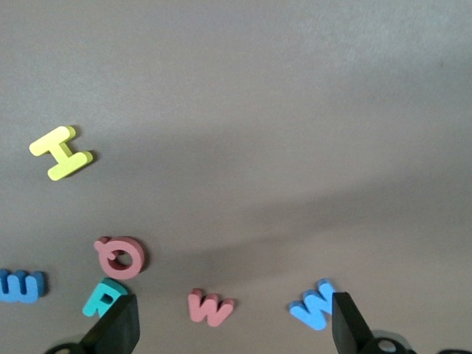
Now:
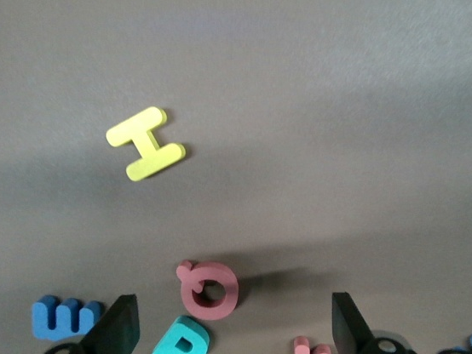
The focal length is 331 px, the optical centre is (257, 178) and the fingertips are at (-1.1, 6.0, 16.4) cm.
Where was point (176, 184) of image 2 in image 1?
[90, 180]
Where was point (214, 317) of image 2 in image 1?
[125, 277]
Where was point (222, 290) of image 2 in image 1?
[130, 257]
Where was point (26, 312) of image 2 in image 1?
out of view
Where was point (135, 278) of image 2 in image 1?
[67, 251]
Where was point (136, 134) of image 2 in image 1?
[52, 146]
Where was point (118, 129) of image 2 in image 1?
[38, 143]
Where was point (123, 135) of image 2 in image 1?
[42, 147]
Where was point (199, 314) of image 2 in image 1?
[114, 275]
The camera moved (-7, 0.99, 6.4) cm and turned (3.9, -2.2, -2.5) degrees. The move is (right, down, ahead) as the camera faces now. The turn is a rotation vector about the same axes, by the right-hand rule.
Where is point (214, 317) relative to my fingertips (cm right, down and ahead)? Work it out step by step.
Same point in image 1: (125, 277)
Lens distortion: small
With the camera's turn undone = (125, 277) rotated by (-3.9, 2.2, 2.5) degrees = (132, 295)
Disparity in x = 132 - 214 = -82 px
Pixels from centre = 132 - 257 = -125 px
Depth = (focal length × move right - pixels from centre × move ahead) / disparity = (331 × (-7) - (-125) × 6.4) / (-82) = (-2317 - (-800)) / (-82) = -1517 / (-82) = 18.5 cm
Right of the camera = (x - centre x) × depth / focal length = (214 - 257) × 18.5 / 331 = -2.4 cm
Down from the camera = (y - centre y) × depth / focal length = (317 - 178) × 18.5 / 331 = 7.8 cm
Offset = (right, down, depth) - fingertips = (-2.4, 7.8, 18.5) - (-1.1, 6.0, 16.4) = (-1.3, 1.8, 2.1) cm
Between the fingers? no
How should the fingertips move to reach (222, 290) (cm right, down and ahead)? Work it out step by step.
Same point in image 1: (130, 257)
Lens distortion: small
With the camera's turn undone = (130, 257) rotated by (-3.9, 2.2, 2.5) degrees = (138, 275)
Disparity in x = 138 - 222 = -84 px
Pixels from centre = 138 - 257 = -119 px
Depth = (focal length × move right - pixels from centre × move ahead) / disparity = (331 × (-7) - (-119) × 6.4) / (-84) = (-2317 - (-761.6)) / (-84) = -1555.4 / (-84) = 18.5 cm
Right of the camera = (x - centre x) × depth / focal length = (222 - 257) × 18.5 / 331 = -2.0 cm
Down from the camera = (y - centre y) × depth / focal length = (290 - 178) × 18.5 / 331 = 6.3 cm
Offset = (right, down, depth) - fingertips = (-2.0, 6.3, 18.5) - (-1.1, 6.0, 16.4) = (-0.9, 0.3, 2.1) cm
Between the fingers? no
